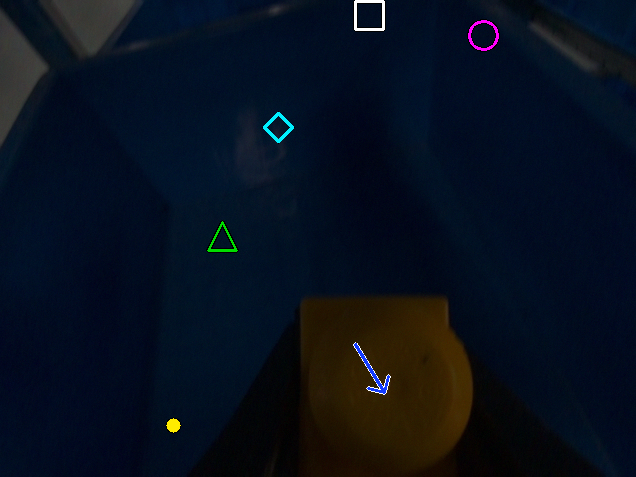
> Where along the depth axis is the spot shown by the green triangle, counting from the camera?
42.8 cm
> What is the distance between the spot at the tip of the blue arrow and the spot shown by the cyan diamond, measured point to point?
38.6 cm
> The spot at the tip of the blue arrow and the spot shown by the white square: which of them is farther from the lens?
The spot shown by the white square
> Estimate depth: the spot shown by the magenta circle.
28.5 cm
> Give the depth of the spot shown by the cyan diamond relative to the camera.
42.2 cm
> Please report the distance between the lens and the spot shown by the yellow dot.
31.3 cm
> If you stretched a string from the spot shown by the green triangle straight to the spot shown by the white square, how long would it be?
24.9 cm
